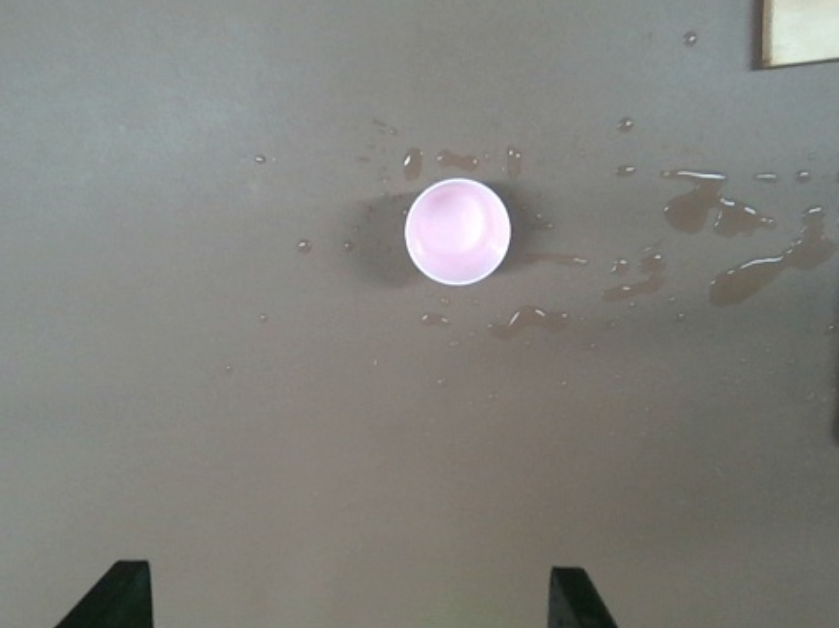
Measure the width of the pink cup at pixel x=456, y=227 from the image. 8.1 centimeters
